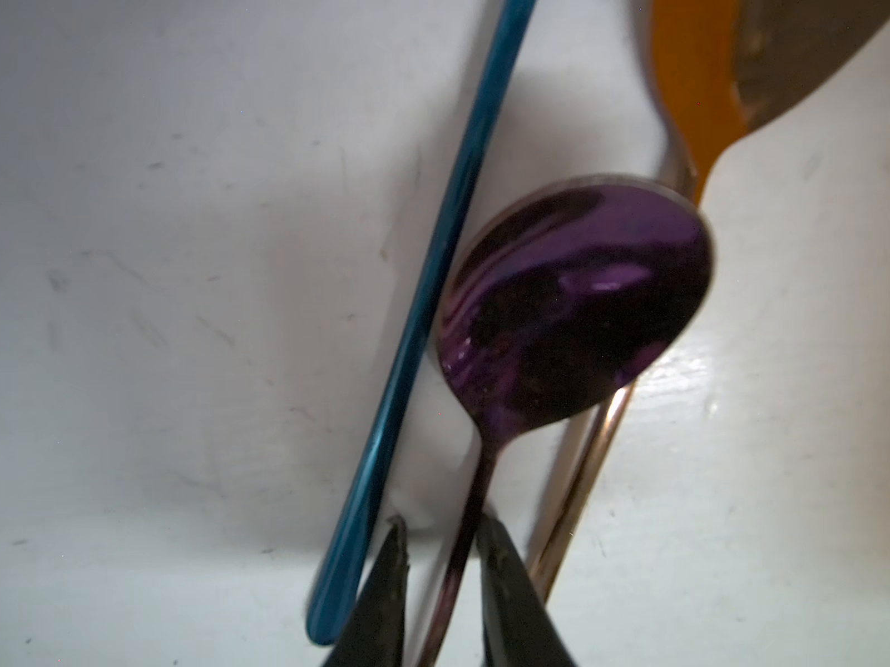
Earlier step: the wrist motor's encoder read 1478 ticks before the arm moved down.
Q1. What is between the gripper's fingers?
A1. The purple spoon's handle.

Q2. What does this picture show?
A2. A close-up of shiny metallic coloured spoons and a blue handle lying on a scuffed white surface, with dark gripper tips at the bottom edge.

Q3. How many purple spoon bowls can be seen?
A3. Just one.

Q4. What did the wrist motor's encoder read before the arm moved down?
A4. It read 1478 ticks.

Q5. how far left right up down to get on the blue handle at pixel <419, 324>
Report lengths in centimetres. Return JSON. Use signs: + is right and down.
A5. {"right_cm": -0.5, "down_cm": -5.5}

